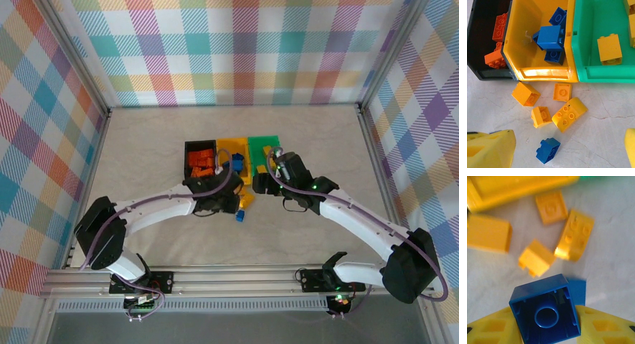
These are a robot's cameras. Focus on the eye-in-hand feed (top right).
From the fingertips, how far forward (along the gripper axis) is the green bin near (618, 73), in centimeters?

Estimated 11.2 centimeters.

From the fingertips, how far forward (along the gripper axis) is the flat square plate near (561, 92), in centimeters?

Estimated 15.4 centimeters.

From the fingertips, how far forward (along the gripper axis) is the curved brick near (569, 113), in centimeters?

Estimated 11.7 centimeters.

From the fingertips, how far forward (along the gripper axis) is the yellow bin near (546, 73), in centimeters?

Estimated 15.3 centimeters.

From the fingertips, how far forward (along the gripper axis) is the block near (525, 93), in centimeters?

Estimated 15.6 centimeters.

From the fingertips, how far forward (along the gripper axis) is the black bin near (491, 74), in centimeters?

Estimated 20.6 centimeters.

